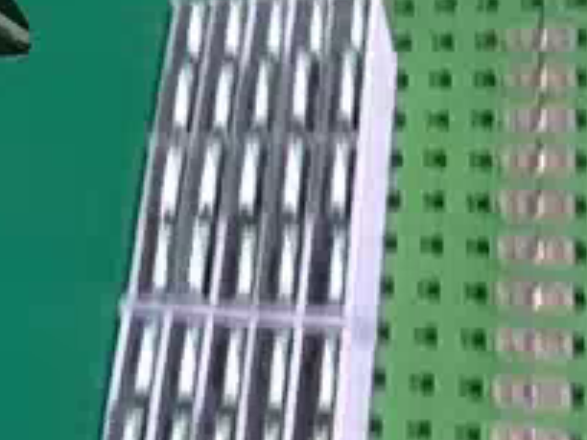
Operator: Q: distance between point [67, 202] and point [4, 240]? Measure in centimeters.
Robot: 7.4 cm
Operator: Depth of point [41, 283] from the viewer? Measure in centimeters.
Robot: 49.2 cm
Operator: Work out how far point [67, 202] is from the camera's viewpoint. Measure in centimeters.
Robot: 52.1 cm
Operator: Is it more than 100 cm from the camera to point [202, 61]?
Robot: no
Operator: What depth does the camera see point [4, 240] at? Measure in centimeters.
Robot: 45.7 cm
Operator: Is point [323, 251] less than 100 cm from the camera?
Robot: yes
